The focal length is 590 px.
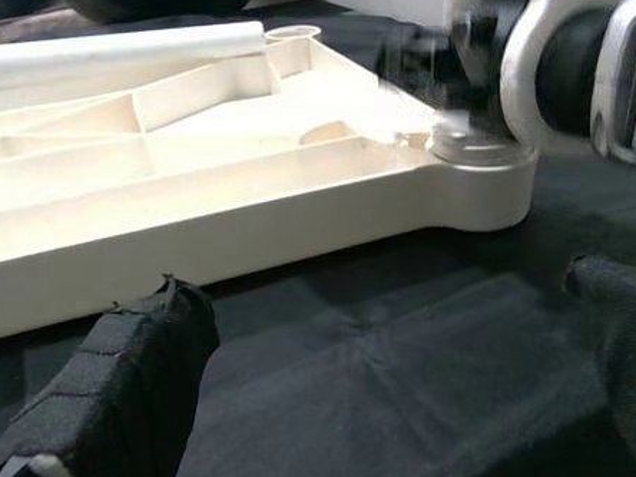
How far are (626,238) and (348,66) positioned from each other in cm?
24.6

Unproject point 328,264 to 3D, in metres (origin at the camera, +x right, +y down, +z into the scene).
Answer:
(0.005, 0.012, 0.266)

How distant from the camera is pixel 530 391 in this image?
188 millimetres

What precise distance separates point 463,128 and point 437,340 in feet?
0.343

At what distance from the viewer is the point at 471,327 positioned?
0.716ft

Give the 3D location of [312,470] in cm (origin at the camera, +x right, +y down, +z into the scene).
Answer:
(-0.1, 6.8, 17.2)

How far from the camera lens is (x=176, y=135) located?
353 millimetres

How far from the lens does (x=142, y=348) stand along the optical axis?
78 millimetres

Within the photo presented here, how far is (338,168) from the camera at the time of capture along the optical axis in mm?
285

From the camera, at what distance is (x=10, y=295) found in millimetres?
233

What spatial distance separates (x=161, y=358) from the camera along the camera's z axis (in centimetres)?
8.2

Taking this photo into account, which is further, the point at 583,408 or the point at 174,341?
the point at 583,408

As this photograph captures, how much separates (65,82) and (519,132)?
0.377 m

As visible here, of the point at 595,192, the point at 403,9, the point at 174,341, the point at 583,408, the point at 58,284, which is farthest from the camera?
the point at 403,9

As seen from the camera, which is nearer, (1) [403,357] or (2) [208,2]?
(1) [403,357]

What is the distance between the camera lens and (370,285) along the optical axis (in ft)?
0.817

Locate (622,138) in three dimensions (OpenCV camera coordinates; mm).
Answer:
(94, -31, 174)

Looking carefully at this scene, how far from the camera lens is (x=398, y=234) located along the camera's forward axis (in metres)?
0.282

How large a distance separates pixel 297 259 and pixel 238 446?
10.2 cm

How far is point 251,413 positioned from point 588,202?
201mm

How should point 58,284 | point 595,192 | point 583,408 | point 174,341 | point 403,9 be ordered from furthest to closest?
1. point 403,9
2. point 595,192
3. point 58,284
4. point 583,408
5. point 174,341

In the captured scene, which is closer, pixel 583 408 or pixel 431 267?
pixel 583 408
